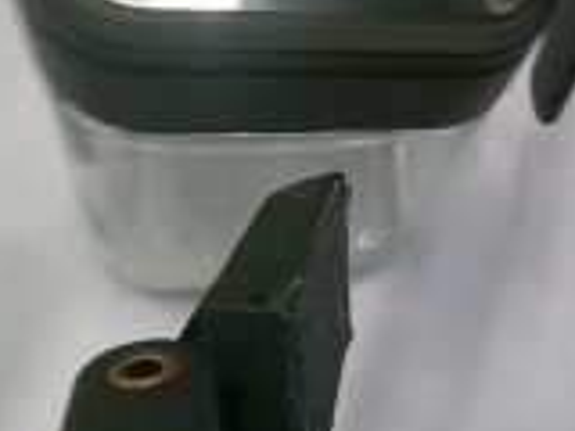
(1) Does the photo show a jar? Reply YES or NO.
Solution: YES
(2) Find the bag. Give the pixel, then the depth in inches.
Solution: No bag in view, so I can't say.
